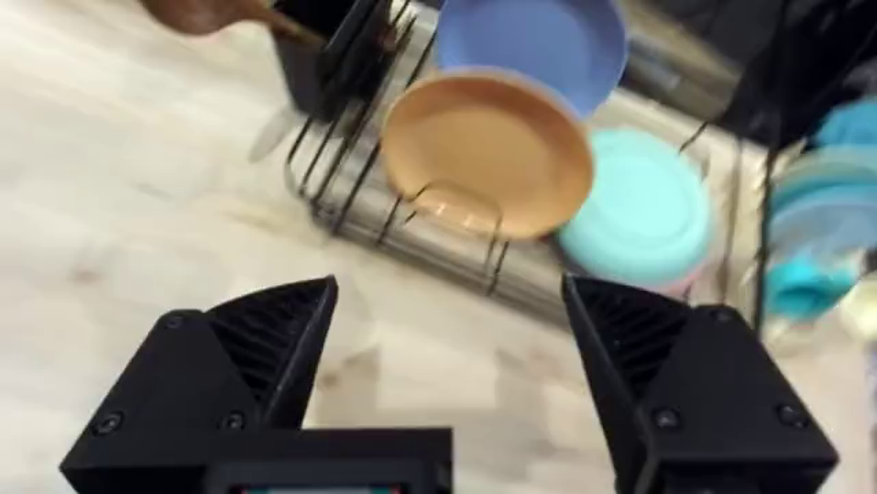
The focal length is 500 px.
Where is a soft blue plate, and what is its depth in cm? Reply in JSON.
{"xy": [555, 40], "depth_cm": 46.6}
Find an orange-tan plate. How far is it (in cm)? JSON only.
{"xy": [485, 150], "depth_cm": 43.4}
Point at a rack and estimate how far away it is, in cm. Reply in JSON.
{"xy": [510, 269], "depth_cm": 48.4}
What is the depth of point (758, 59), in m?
2.063
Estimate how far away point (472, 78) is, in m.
0.378
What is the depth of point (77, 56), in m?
0.450
